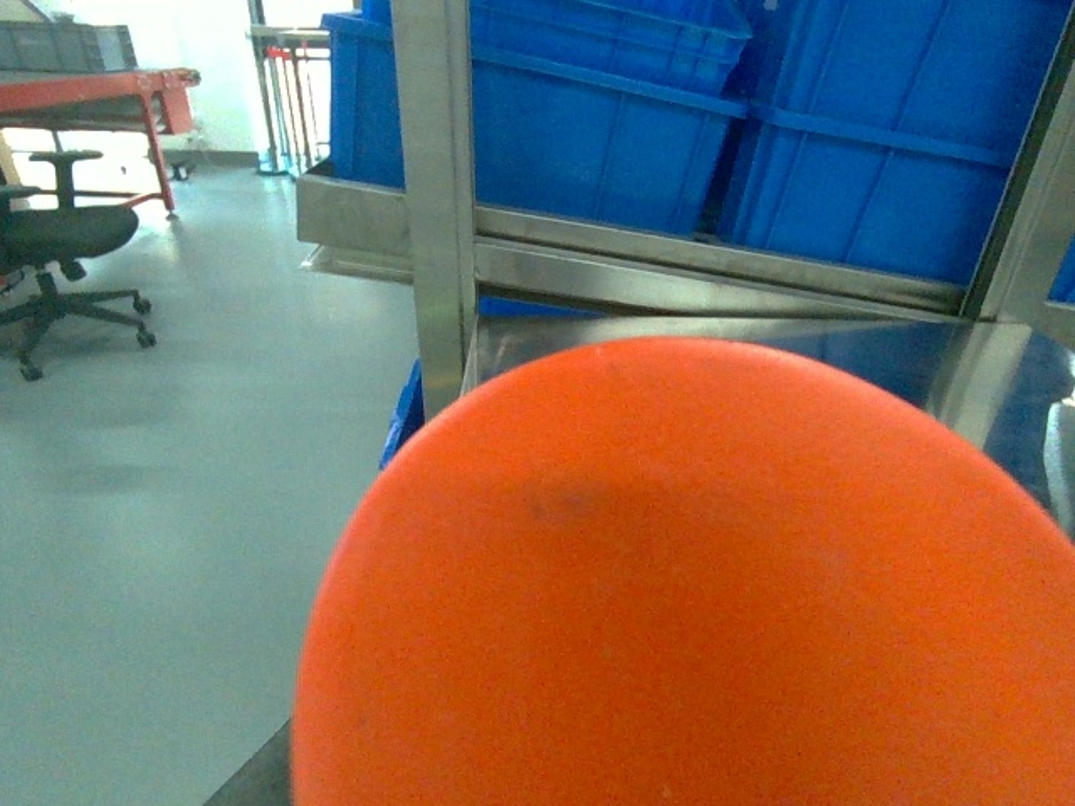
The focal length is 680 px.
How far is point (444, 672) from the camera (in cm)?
6.2
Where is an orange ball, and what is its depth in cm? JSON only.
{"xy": [665, 570], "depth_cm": 6.3}
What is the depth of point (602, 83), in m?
0.74
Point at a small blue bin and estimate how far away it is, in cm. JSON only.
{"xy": [837, 192], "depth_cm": 76.6}
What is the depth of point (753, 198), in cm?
77.5
